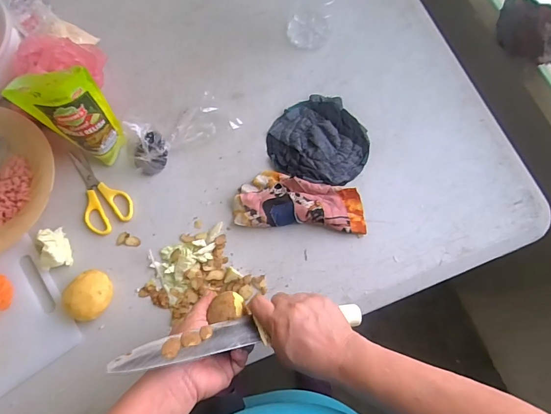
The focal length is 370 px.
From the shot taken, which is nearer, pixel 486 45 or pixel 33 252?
pixel 33 252

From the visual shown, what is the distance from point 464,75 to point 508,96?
178 millimetres

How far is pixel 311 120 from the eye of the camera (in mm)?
566

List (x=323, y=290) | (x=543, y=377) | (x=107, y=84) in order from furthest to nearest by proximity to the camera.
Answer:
1. (x=543, y=377)
2. (x=107, y=84)
3. (x=323, y=290)

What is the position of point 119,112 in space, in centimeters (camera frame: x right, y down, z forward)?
(-24.0, -14.5, 57.6)

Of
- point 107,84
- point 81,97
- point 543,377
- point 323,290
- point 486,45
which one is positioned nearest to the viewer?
point 81,97

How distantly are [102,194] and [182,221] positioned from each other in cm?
12.5

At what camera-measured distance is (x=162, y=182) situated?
0.56 m

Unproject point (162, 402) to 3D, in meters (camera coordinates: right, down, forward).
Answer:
(-0.100, 0.175, 0.333)

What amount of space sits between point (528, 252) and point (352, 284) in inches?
20.33

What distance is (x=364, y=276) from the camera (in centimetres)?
51.3

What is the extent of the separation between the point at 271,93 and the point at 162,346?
1.329 feet

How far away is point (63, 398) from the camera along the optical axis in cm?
47.1

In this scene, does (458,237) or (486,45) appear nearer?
(458,237)

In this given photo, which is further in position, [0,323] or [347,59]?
[347,59]

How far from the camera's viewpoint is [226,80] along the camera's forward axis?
1.976 feet

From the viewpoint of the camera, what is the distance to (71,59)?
505 mm

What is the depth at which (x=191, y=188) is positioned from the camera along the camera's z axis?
55.5 centimetres

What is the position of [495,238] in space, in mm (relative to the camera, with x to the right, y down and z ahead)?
(301, 43, 511)

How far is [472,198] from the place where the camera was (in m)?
0.53

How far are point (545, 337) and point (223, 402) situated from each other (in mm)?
795

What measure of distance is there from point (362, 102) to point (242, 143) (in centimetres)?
19.7

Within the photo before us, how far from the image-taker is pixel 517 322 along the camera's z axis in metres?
0.88
